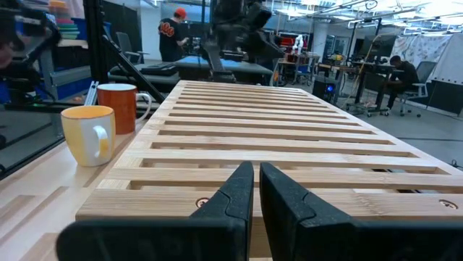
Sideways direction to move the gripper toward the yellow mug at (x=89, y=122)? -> left
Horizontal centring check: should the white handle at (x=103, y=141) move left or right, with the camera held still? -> right
